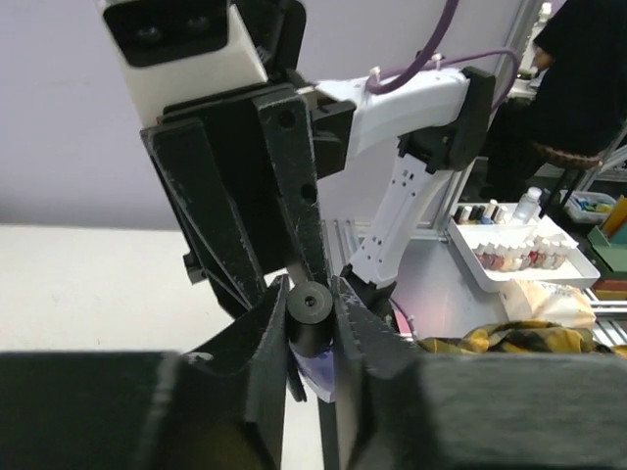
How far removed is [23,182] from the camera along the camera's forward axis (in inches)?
30.48

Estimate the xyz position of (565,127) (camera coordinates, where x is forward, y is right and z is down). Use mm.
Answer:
(1604, 1056, -478)

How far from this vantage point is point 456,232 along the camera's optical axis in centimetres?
87.4

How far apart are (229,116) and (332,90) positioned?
0.19 meters

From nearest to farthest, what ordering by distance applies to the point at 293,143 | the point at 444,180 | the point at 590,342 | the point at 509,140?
the point at 293,143, the point at 444,180, the point at 590,342, the point at 509,140

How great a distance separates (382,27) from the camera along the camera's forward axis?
2.116ft

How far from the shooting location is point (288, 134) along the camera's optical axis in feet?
0.52

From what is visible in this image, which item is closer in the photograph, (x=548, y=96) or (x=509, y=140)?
(x=548, y=96)

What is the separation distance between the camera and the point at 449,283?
79.7 centimetres

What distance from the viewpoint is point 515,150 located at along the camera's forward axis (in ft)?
6.18

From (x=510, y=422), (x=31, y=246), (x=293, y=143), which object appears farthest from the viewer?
(x=31, y=246)

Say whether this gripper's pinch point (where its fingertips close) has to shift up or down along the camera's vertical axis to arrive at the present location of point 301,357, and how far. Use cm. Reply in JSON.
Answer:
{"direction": "down", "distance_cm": 2.5}

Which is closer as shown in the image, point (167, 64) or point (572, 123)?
point (167, 64)

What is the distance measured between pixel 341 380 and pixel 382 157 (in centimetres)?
74.9

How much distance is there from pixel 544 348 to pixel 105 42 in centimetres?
88.1

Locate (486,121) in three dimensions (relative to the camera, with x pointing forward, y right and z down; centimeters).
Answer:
(43.3, 19.4, -13.5)

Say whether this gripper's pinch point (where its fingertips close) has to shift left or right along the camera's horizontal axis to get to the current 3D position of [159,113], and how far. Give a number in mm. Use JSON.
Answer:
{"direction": "left", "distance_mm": 64}

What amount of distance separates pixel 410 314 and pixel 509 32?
0.53 meters

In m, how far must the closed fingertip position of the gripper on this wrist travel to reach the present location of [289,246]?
0.03

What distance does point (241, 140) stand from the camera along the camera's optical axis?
0.17 meters

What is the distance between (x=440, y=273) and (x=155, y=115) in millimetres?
747

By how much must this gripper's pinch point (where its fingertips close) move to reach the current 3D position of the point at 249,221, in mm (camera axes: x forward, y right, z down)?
(33, -30, -26)

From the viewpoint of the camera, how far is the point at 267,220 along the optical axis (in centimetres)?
18.7

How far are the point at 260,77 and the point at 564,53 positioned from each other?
179.7cm

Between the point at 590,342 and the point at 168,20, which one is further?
the point at 590,342

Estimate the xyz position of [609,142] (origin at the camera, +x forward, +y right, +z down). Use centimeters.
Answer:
(165.2, 128.0, -42.9)

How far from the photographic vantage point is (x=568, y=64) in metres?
1.50
